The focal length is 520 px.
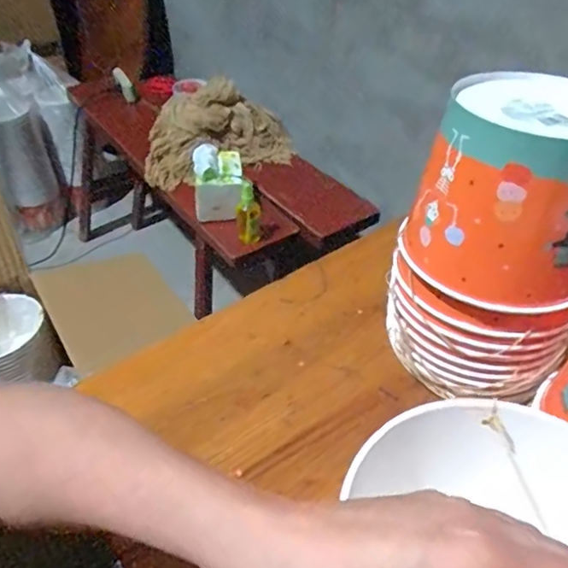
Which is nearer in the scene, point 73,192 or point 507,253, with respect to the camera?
point 507,253

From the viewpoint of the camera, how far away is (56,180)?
174.8cm

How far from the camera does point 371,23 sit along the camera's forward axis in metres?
1.160

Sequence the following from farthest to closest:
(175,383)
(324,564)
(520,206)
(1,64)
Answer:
(1,64)
(175,383)
(520,206)
(324,564)

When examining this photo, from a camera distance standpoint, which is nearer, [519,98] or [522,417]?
[522,417]

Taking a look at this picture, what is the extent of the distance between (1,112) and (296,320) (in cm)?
140.1

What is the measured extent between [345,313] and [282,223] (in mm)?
459

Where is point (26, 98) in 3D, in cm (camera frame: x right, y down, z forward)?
(-81.0, -58.3, 161.3)

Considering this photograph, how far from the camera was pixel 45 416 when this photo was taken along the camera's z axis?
0.279 m

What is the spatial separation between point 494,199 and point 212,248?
749mm

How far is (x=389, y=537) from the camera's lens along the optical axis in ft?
0.645

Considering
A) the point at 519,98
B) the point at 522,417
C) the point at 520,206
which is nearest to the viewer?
the point at 522,417

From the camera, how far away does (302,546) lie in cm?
20.1

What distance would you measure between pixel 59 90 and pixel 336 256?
144.6cm

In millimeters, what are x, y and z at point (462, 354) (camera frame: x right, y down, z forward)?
(153, 59, 444)

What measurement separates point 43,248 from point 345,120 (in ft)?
3.660

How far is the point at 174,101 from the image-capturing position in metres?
1.155

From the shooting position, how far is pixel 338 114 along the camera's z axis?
1306 mm

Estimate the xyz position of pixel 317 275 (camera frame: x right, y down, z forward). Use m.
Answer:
(0.040, -0.011, 0.611)

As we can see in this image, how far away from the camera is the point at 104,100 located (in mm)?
1559

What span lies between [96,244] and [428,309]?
62.36 inches

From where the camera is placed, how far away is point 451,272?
404mm

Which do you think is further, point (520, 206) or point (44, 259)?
point (44, 259)
